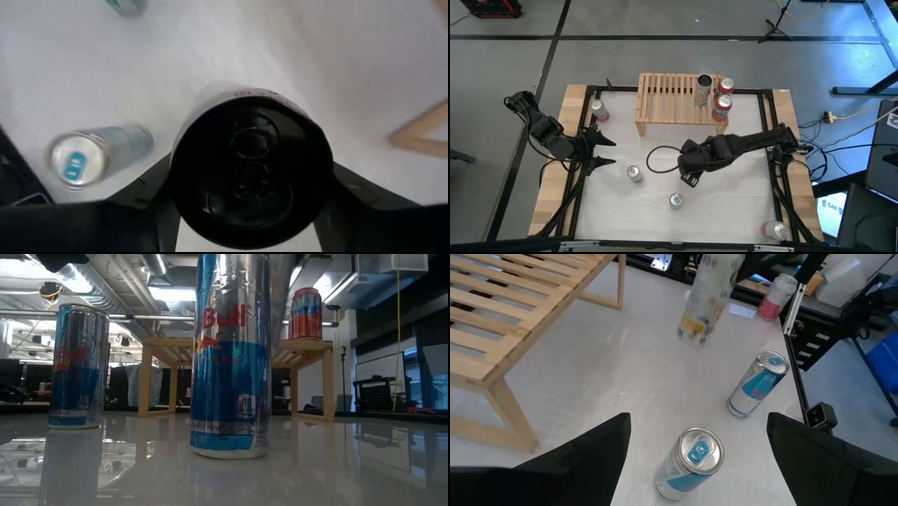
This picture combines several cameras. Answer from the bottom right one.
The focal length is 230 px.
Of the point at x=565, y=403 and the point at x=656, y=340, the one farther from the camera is the point at x=656, y=340.
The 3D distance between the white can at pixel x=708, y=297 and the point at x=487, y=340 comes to 332 millimeters.
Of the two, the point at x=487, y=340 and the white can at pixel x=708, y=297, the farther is the white can at pixel x=708, y=297.
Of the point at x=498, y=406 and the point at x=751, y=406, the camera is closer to the point at x=498, y=406.
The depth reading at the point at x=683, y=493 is 276 millimeters.
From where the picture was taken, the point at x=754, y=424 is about 439 millimeters away.
